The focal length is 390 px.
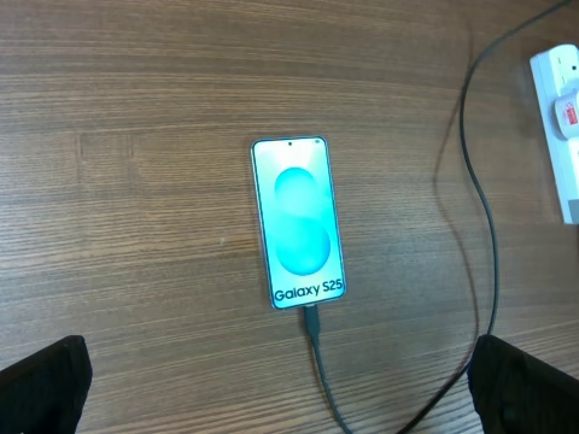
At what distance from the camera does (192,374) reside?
0.312m

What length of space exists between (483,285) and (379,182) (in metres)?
0.165

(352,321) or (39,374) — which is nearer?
(39,374)

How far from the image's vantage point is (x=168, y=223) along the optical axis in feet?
1.024

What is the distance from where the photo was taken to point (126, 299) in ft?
0.979

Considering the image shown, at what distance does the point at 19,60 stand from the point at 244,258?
225 mm

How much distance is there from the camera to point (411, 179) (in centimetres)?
39.6

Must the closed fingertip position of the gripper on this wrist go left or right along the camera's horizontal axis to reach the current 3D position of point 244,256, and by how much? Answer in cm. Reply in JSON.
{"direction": "left", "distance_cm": 3.6}

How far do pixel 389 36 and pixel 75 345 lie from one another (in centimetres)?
40.2

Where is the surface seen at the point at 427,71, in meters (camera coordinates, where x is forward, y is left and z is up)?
(0.410, -0.144, 0.152)

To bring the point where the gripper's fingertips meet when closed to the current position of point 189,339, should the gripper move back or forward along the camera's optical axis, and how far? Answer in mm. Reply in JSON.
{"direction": "forward", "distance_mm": 218}

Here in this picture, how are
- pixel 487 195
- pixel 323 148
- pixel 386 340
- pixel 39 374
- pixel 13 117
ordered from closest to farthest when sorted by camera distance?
1. pixel 39 374
2. pixel 13 117
3. pixel 323 148
4. pixel 386 340
5. pixel 487 195

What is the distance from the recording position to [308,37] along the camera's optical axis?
1.195ft

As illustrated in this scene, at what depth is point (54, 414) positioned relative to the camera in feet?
0.263

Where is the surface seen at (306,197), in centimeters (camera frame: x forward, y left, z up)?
(34.7, -1.5, 1.8)

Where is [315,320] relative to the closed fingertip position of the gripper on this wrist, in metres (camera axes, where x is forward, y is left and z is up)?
(0.251, -0.025, -0.057)

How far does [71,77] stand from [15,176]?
0.085 metres

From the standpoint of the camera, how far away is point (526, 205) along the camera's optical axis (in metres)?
0.448

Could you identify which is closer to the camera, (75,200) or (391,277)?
(75,200)

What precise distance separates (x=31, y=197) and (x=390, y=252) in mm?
307

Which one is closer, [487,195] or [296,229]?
[296,229]

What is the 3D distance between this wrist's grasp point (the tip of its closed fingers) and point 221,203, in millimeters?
243

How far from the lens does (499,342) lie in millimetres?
87

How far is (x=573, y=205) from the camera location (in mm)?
455

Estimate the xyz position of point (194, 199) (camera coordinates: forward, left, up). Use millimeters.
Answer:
(320, 78, 14)

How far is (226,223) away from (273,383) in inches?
5.67

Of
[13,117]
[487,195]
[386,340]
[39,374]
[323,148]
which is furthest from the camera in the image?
[487,195]
